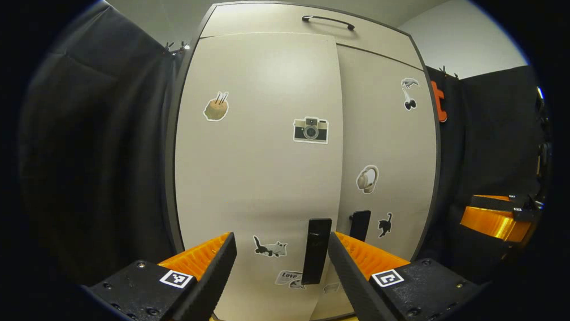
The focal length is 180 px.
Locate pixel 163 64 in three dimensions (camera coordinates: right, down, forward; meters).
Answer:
(-0.591, -0.528, 0.611)

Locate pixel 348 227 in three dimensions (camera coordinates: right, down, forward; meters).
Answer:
(0.112, 0.135, 0.286)

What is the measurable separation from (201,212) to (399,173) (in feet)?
1.127

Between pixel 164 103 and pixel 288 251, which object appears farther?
pixel 164 103

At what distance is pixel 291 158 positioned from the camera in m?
0.224

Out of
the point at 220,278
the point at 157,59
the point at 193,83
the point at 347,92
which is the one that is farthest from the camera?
the point at 157,59

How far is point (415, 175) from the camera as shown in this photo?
30.0 centimetres

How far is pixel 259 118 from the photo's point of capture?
0.221m

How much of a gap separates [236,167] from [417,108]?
0.382m

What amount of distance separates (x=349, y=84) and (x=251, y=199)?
0.271 m

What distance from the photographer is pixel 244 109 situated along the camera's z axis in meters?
0.220

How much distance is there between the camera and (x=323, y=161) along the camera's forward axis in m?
0.227

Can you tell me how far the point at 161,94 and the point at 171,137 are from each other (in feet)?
2.164

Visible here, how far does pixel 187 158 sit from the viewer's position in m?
0.220

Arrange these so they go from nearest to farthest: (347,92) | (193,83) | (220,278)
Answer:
(220,278)
(193,83)
(347,92)

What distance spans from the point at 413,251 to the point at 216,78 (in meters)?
0.579

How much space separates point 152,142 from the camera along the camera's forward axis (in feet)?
2.062

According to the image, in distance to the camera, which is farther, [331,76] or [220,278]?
[331,76]

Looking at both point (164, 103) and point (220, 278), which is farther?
point (164, 103)

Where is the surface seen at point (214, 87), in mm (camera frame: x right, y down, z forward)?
(-98, -115, 218)

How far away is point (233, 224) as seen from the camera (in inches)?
8.71

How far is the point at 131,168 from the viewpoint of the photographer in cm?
51.2

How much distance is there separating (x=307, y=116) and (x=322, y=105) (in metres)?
0.028
